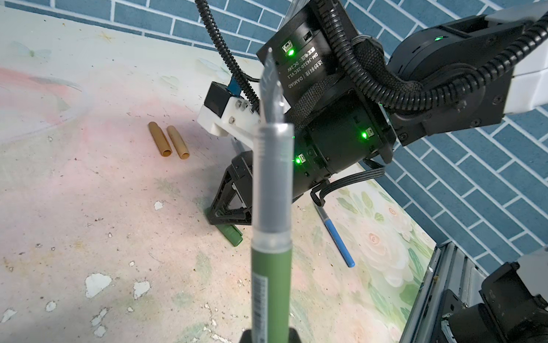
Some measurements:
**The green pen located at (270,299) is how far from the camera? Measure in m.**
0.063 m.

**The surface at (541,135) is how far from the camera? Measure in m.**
0.519 m.

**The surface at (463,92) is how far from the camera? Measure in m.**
0.149 m.

